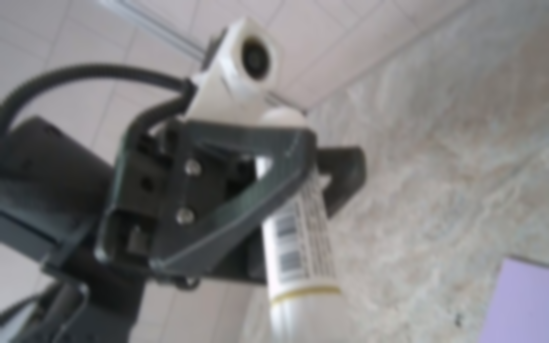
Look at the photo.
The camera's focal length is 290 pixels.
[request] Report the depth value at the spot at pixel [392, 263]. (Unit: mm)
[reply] roughly 349 mm
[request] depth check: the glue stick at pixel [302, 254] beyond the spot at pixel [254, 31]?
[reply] no
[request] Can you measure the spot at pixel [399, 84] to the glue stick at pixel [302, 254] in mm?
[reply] roughly 473 mm
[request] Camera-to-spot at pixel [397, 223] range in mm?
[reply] roughly 370 mm
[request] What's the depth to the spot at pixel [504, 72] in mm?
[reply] roughly 323 mm
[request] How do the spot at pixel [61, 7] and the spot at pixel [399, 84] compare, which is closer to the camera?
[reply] the spot at pixel [399, 84]
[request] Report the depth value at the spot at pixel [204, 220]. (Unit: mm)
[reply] roughly 115 mm
